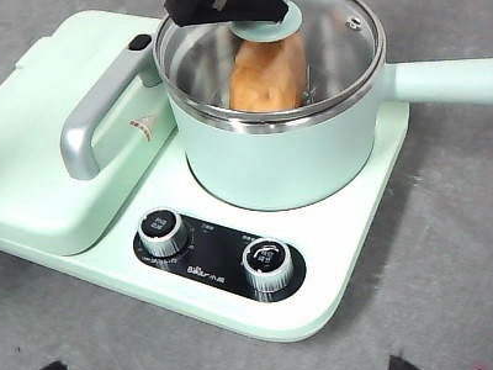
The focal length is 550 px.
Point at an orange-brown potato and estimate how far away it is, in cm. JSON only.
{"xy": [270, 73], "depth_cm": 38.4}
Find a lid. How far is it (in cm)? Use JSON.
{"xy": [342, 31], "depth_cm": 40.0}
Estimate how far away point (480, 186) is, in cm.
46.9
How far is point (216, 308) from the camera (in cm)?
38.4
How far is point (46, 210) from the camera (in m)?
0.417
